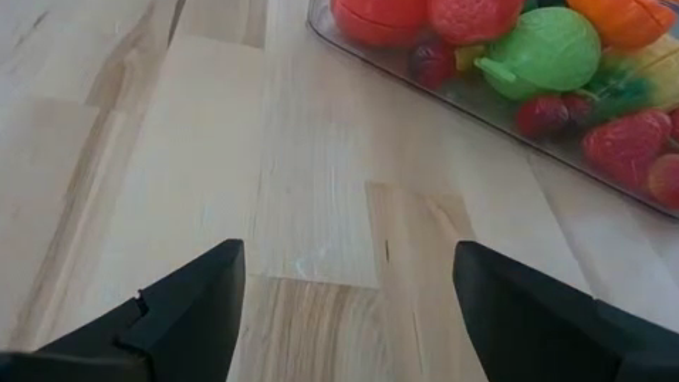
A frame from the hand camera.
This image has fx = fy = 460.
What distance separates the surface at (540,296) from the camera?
7.8cm
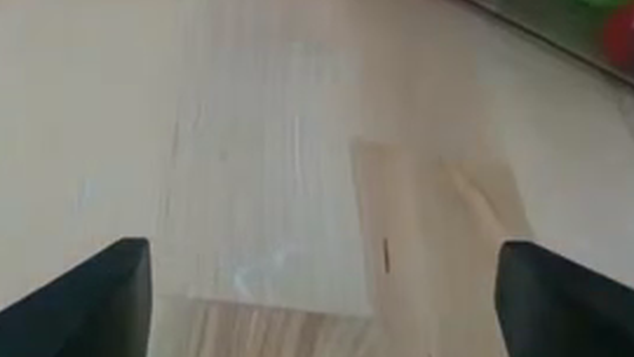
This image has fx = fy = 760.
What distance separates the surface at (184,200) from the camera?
15.8cm
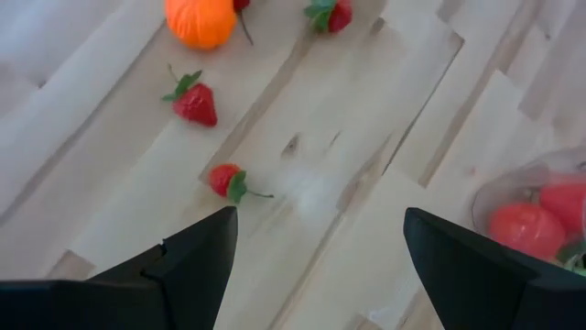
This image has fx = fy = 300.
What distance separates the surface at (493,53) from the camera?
30.9cm
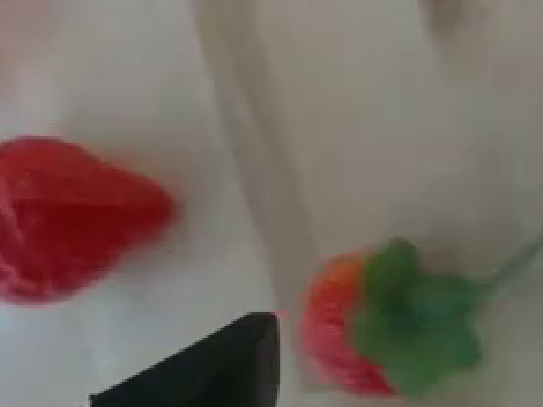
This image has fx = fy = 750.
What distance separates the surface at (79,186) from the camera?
14.4cm
